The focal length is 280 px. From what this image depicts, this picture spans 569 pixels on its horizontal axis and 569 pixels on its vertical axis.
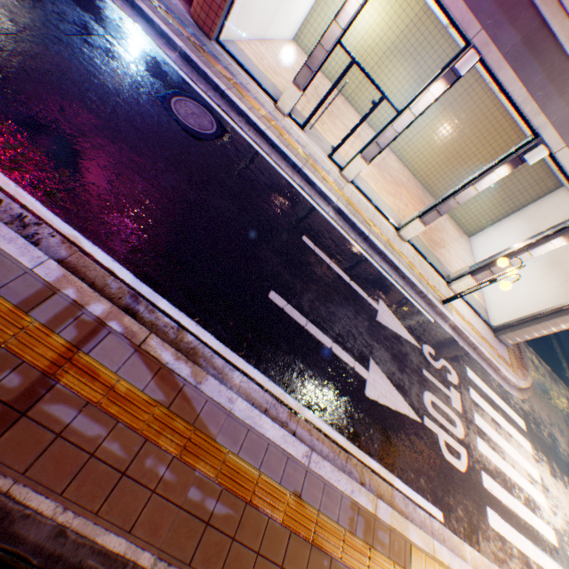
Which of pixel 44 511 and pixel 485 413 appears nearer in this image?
pixel 44 511

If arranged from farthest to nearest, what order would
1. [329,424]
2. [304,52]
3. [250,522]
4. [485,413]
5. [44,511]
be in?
[304,52] > [485,413] > [329,424] > [250,522] > [44,511]

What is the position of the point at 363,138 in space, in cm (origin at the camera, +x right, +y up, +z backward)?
(362, 674, -1310)

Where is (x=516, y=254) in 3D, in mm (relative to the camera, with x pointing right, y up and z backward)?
(7454, 959, -9156)

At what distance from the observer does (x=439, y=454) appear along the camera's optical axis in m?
6.09

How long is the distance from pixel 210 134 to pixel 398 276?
6628 millimetres

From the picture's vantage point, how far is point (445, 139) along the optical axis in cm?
1392

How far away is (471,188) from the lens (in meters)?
8.34

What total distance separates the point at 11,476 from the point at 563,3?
11.1 meters

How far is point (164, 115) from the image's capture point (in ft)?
19.2

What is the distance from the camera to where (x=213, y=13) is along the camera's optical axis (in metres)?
7.78

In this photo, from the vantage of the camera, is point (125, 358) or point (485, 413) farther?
point (485, 413)

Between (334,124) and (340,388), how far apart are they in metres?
10.5

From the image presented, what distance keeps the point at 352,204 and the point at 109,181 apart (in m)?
6.65

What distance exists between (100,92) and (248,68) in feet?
18.4

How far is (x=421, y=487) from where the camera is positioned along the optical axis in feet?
17.5

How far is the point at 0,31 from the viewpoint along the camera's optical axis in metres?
4.44

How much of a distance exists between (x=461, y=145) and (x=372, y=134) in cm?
432

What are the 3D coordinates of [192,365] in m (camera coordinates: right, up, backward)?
(-1.17, -1.03, -3.61)

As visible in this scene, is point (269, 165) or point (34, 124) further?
point (269, 165)

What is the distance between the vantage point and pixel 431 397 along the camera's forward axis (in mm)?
6918

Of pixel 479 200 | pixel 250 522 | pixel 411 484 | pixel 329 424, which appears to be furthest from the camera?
pixel 479 200

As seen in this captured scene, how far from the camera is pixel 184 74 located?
7.00m
